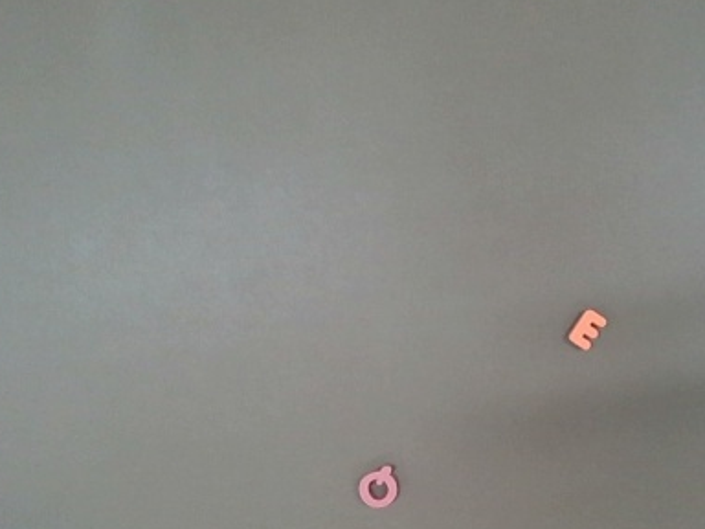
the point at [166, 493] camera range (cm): 63.3
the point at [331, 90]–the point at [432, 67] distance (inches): 3.4
